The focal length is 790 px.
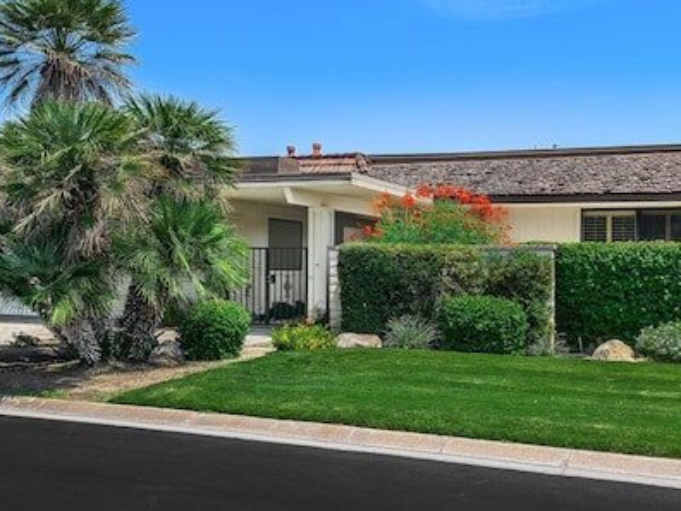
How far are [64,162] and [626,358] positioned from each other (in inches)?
353

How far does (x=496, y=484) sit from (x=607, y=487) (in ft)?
2.96

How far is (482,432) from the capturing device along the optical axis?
25.1 ft

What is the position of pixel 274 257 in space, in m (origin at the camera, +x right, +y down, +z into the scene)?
(-1.62, 0.05, 19.88)

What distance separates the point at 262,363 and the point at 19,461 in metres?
4.99

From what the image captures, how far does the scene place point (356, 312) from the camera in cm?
1479

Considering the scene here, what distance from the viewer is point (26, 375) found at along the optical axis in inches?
466

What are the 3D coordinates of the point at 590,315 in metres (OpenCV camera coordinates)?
(4.46, 1.07, 13.77)

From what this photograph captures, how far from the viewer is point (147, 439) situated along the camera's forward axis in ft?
26.7

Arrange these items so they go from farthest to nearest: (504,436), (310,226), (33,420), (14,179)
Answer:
(310,226), (14,179), (33,420), (504,436)

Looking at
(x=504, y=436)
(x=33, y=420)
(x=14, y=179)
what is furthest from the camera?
(x=14, y=179)

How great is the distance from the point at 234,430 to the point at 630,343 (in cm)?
799

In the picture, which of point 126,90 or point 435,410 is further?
point 126,90

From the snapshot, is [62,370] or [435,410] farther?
[62,370]

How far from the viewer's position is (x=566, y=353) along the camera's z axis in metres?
13.7

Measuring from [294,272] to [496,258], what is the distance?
7.04 meters

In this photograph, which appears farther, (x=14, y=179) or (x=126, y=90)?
(x=126, y=90)

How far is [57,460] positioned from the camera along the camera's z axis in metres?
7.30

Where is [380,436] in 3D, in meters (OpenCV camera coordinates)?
(0.41, 1.81, 7.87)

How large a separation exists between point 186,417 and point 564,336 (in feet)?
25.3

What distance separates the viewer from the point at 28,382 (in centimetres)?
1129

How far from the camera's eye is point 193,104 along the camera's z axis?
41.1 ft

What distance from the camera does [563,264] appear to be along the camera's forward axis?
13934 mm
